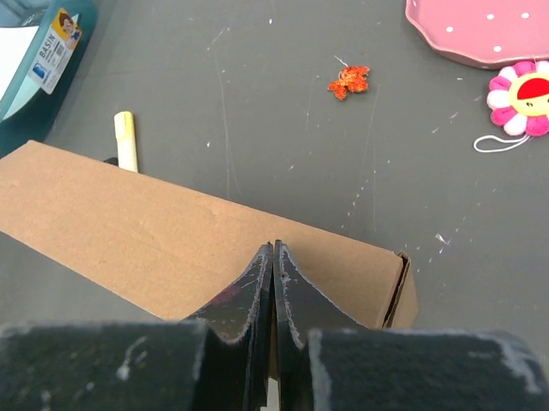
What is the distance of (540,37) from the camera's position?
0.329 metres

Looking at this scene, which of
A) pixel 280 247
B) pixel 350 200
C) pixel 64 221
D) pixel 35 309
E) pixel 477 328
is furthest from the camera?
pixel 35 309

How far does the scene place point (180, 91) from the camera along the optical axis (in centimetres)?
48.6

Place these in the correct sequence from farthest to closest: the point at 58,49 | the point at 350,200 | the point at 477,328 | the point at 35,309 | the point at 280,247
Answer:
the point at 58,49, the point at 35,309, the point at 350,200, the point at 477,328, the point at 280,247

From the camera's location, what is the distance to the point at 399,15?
1.330 ft

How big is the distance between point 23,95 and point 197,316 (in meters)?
0.558

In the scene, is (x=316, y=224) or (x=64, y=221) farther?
(x=316, y=224)

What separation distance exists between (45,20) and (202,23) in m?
0.222

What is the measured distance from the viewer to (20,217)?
0.203 meters

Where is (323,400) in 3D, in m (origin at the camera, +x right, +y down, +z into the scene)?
(0.004, 0.017, 0.031)

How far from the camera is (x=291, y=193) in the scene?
0.374m

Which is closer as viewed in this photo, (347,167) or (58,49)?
(347,167)

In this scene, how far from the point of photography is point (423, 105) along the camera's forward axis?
356mm

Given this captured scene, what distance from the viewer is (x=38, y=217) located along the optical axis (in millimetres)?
200

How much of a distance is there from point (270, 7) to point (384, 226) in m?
0.338

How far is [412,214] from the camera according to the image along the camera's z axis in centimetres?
32.3

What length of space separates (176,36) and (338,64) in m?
0.261

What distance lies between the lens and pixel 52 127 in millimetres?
559

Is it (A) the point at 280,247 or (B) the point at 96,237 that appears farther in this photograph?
(B) the point at 96,237

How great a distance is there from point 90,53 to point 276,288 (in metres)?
0.636

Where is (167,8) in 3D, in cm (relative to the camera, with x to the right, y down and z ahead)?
(-16.5, -30.4, 56.6)

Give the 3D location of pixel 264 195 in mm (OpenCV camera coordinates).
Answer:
(-10, -11, 384)

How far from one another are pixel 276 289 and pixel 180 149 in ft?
1.238
